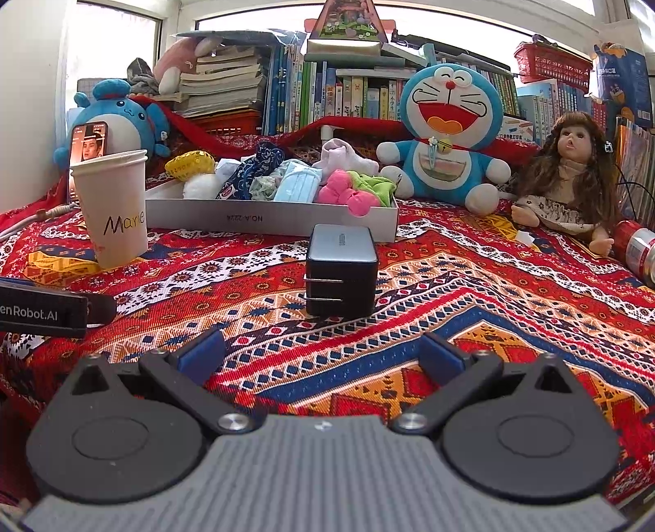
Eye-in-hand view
**Question:** Need depth of the spot at pixel column 371, row 66 from the camera. Answer in inches.
**Answer:** 21.8

**Question:** Please verify whether the lens is less than 18 in from the spot at pixel column 383, row 226. Yes or no?
**Answer:** yes

**Question:** Distance of the spot at pixel column 383, row 226 relative to the spot at pixel column 326, row 359 (inches)?
**Answer:** 6.6

**Question:** Which of the spot at pixel column 156, row 134 or the spot at pixel column 103, row 362 is the shorter distance from the camera?
**Answer:** spot at pixel column 103, row 362

**Question:** From the spot at pixel column 371, row 66, how far is the spot at pixel column 156, row 134 (inches)?
**Answer:** 19.2

**Question:** Measure the straight-line distance from the spot at pixel column 471, row 164 to the spot at pixel column 361, row 173. Answer in inches.
**Answer:** 8.2

